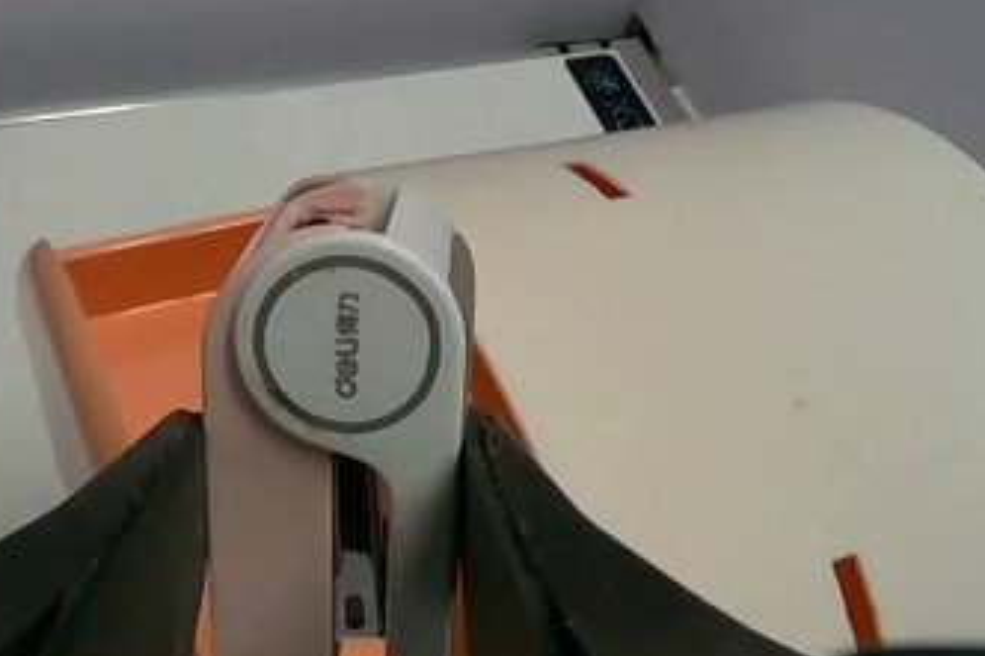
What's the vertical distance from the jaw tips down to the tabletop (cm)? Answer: 30.6
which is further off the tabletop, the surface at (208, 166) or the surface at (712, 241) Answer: surface at (712, 241)
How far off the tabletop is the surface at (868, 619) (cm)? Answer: 23.6
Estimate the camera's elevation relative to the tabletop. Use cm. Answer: 43.4
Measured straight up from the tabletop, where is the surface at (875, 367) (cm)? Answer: 24.8
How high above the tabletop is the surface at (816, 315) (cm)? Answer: 24.9
